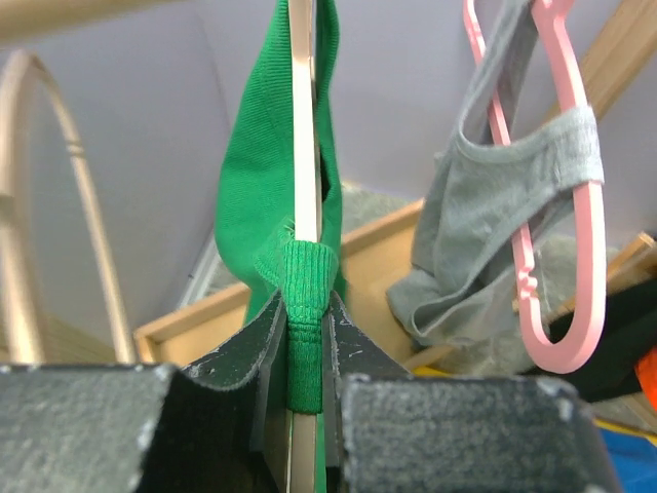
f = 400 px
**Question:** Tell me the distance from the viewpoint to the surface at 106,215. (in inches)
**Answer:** About 18.2 inches

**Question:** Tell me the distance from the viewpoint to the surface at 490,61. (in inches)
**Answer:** About 13.2 inches

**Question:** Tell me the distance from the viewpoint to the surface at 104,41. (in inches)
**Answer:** About 15.5 inches

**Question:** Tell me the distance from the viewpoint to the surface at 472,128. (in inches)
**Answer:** About 13.5 inches

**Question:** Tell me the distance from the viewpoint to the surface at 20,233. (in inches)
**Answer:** About 7.0 inches

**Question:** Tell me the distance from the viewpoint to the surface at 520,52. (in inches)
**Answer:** About 12.5 inches

